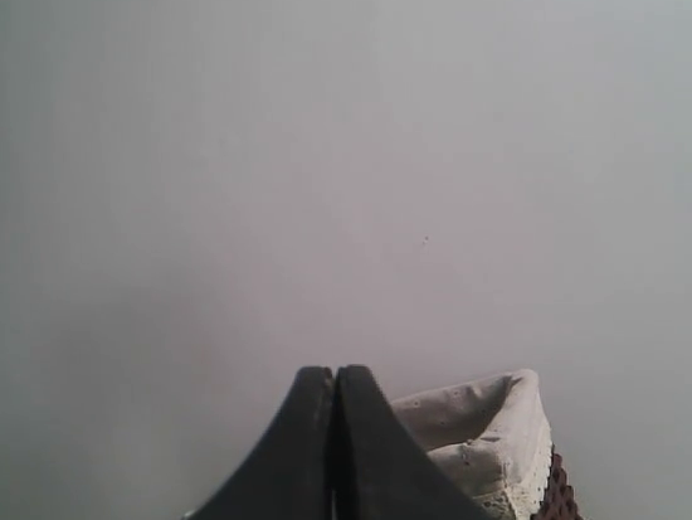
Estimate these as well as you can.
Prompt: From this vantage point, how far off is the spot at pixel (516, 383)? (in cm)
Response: 62.8 centimetres.

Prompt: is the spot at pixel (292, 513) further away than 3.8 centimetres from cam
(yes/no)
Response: Yes.

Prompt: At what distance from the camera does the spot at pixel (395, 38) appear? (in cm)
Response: 74.8 centimetres.

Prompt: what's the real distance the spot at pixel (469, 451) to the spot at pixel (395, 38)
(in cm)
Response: 50.6 centimetres.

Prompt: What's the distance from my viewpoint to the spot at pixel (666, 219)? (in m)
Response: 0.689 metres.

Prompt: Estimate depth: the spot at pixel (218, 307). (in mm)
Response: 832 millimetres.

